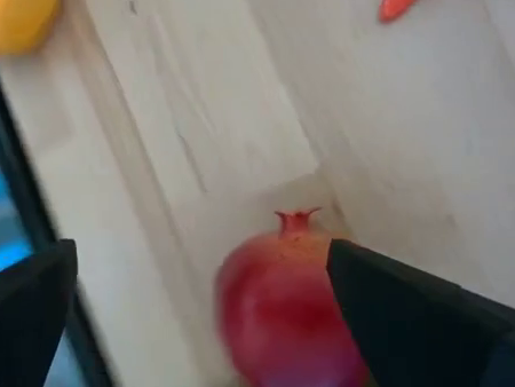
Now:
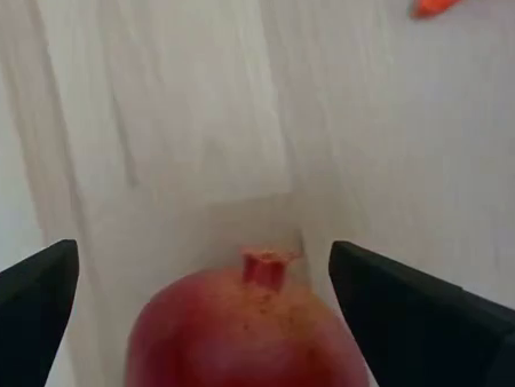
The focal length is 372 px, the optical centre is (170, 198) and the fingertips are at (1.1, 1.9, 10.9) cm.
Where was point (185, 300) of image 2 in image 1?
[245, 253]
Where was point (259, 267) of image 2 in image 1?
[288, 219]
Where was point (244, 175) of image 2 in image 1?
[283, 168]
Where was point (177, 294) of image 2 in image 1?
[240, 251]
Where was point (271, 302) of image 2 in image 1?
[300, 240]
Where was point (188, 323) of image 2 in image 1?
[246, 266]
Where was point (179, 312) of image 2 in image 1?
[240, 261]
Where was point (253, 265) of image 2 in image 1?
[285, 219]
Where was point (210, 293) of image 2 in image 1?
[260, 242]
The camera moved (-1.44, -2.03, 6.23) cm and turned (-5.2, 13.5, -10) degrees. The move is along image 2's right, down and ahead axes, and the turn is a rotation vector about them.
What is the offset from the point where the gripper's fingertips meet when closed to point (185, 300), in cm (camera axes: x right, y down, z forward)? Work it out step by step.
In image 1: (245, 253)
Lens distortion: small
With the camera's turn undone = (245, 253) rotated by (5.2, -13.5, 10) degrees = (149, 223)
Disparity in y = 223 − 300 = -77 px
Pixels from centre = 223 − 198 = 25 px
Depth = (focal length × move down − pixels from centre × move ahead) ÷ disparity = (372 × (-2.03) − 25 × 6.23) ÷ (-77) = (-755.16 − 155.75) ÷ (-77) = -910.91 ÷ (-77) = 11.8 cm
Right of the camera = (x − centre x) × depth ÷ focal length = (185 − 170) × 11.8 ÷ 372 = 0.5 cm
Down from the camera = (y − centre y) × depth ÷ focal length = (300 − 198) × 11.8 ÷ 372 = 3.2 cm
Offset = (right, down, depth) − fingertips = (0.5, 3.2, 11.8) − (1.1, 1.9, 10.9) = (-0.6, 1.3, 0.9) cm
Would the fingertips close on that exact spot? maybe
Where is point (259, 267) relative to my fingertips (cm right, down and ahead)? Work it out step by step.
In image 1: (288, 219)
Lens distortion: small
With the camera's turn undone = (288, 219) rotated by (5.2, -13.5, 10) degrees = (195, 197)
Disparity in y = 197 − 267 = -70 px
Pixels from centre = 197 − 198 = -1 px
Depth = (focal length × move down − pixels from centre × move ahead) ÷ disparity = (372 × (-2.03) − (-1) × 6.23) ÷ (-70) = (-755.16 − (-6.23)) ÷ (-70) = -748.93 ÷ (-70) = 10.7 cm
Right of the camera = (x − centre x) × depth ÷ focal length = (259 − 170) × 10.7 ÷ 372 = 2.6 cm
Down from the camera = (y − centre y) × depth ÷ focal length = (267 − 198) × 10.7 ÷ 372 = 2.0 cm
Offset = (right, down, depth) − fingertips = (2.6, 2.0, 10.7) − (1.1, 1.9, 10.9) = (1.5, 0.1, -0.2) cm
Would the fingertips close on that exact spot? yes
